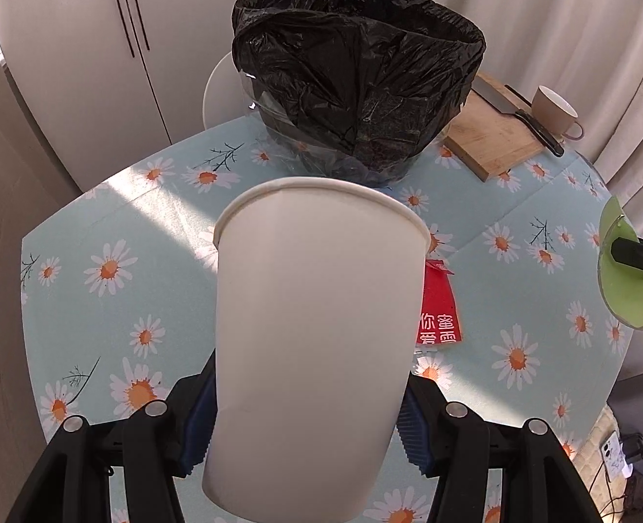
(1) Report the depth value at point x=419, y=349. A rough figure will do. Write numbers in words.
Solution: nine inches
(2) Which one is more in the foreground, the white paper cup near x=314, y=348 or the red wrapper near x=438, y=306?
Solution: the white paper cup
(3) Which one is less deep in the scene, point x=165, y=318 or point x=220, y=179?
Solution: point x=165, y=318
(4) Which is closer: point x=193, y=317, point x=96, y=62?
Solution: point x=193, y=317
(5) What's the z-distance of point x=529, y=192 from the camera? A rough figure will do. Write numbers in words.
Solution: fourteen inches
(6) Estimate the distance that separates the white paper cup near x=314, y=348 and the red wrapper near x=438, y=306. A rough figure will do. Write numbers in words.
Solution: eight inches
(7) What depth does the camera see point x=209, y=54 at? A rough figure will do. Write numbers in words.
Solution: thirty-nine inches
